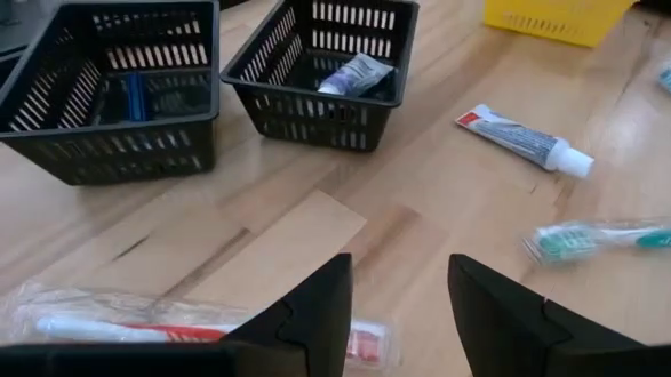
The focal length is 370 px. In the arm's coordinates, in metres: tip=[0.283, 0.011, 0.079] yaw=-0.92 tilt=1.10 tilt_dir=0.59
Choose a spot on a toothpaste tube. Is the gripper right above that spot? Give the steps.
Toothpaste tube: pixel (544, 149)
Spot straight below the gripper: (368, 370)
Offset right in the image ≈ 0.121 m
Offset up in the image ≈ 0.149 m
Image right, in the arm's axes = (cos(yaw), sin(yaw)) = (cos(-0.92), sin(-0.92)) = (0.606, -0.796)
Image up, in the arm's axes = (-sin(yaw), cos(yaw)) = (0.796, 0.606)
Move = offset right × image right + offset up × image up = 0.121 × (0.606, -0.796) + 0.149 × (0.796, 0.606) = (0.192, -0.006) m
Target = tip + move = (0.283, 0.011) + (0.192, -0.006) = (0.475, 0.005) m
Distance to move = √(0.192² + (-0.006)²) = 0.192 m
Lined up (within 0.02 m)? 0.192 ≥ 0.02, so no
